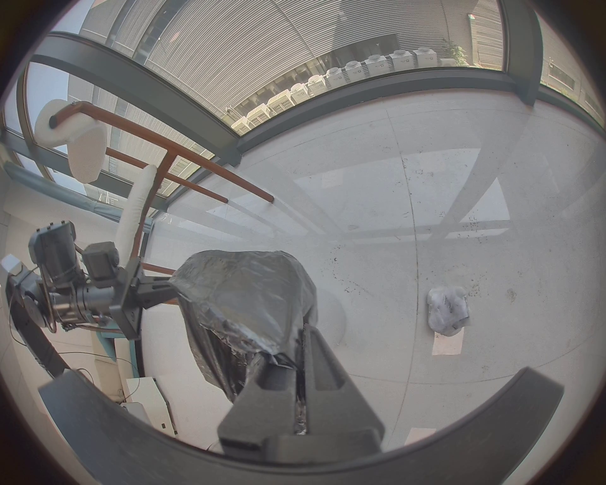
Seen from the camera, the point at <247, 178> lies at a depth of 0.760 metres.
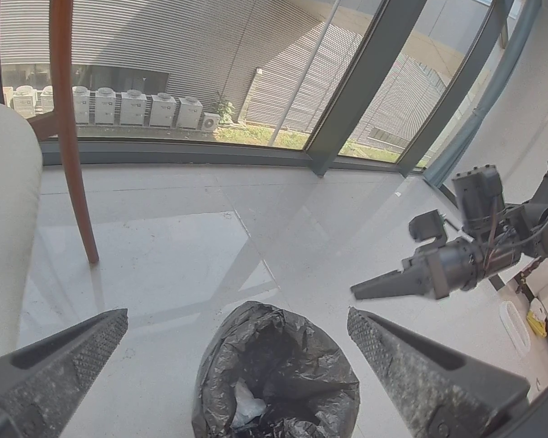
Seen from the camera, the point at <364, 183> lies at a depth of 1.607 metres.
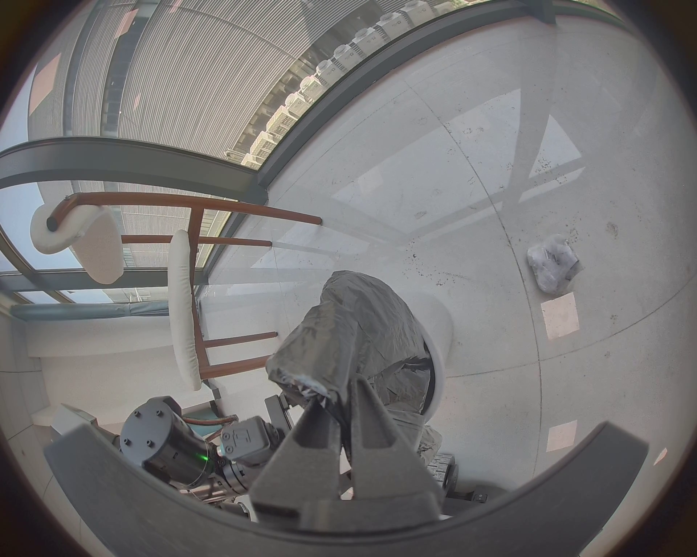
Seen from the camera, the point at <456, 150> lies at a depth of 0.352 metres.
